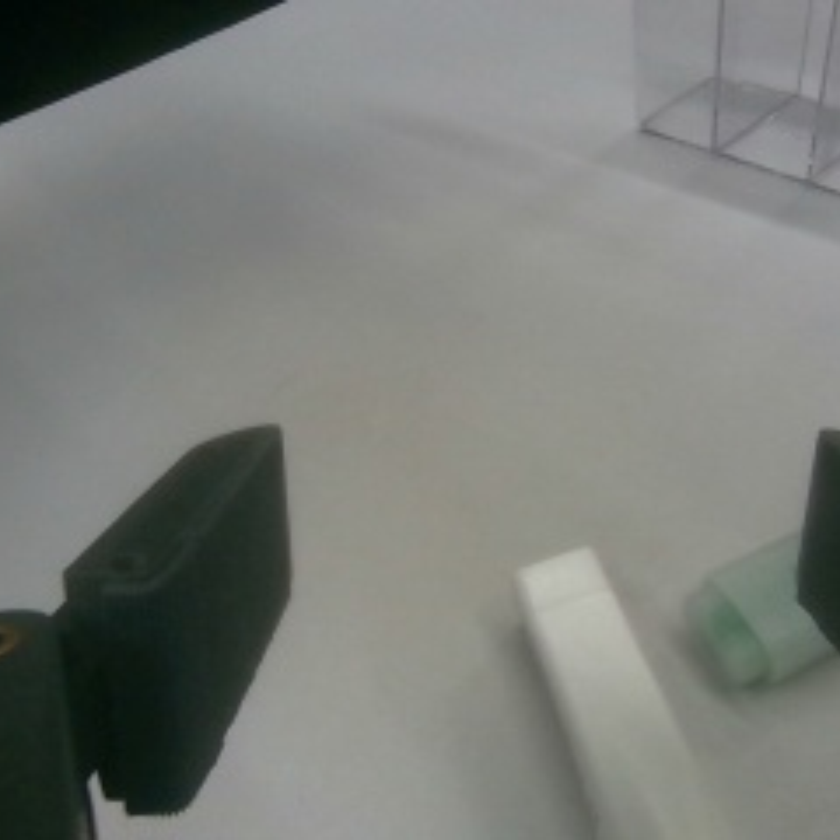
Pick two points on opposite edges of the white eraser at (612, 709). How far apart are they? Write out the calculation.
Actual span ≈ 2.0 cm
Opposite edges: (564, 729), (661, 689)
Apparent span = sqrt((661 - 564)^2 + (729 - 689)^2) = 105 px
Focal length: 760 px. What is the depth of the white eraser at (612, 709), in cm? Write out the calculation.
Distance from the camera = focal length * actual span / apparent span = 760 * 2.0 / 105 = 14.5 cm
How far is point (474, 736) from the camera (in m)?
0.162
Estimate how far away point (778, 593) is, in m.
0.157
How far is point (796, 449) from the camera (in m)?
0.199
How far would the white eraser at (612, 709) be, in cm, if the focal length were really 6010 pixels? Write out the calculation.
Distance from the camera = focal length * actual span / apparent span = 6010 * 2.0 / 105 = 114.5 cm
